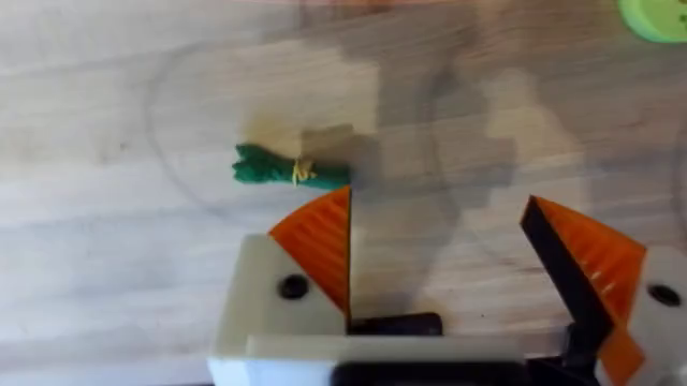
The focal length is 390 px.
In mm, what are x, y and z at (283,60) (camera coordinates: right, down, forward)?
(-47, -112, 321)

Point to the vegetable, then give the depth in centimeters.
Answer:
(289, 169), 33.1 centimeters

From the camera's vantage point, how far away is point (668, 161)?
1.121ft

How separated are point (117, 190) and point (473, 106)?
327 millimetres

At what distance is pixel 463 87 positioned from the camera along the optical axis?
0.325m

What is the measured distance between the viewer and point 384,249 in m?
0.373

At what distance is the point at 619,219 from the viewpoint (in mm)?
359

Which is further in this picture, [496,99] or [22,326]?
[22,326]

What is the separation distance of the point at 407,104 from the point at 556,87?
0.406ft

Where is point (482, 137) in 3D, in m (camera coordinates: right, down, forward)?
(0.123, -0.051, 0.338)

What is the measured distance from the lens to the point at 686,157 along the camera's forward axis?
1.116 feet

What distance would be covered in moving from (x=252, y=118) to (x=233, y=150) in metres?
0.034

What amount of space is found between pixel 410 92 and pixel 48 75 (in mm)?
305

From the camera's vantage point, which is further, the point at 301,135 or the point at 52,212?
the point at 52,212

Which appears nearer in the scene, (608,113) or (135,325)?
(608,113)

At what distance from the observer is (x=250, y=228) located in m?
0.369

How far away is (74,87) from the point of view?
1.087 feet

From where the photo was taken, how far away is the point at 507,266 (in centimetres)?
37.7
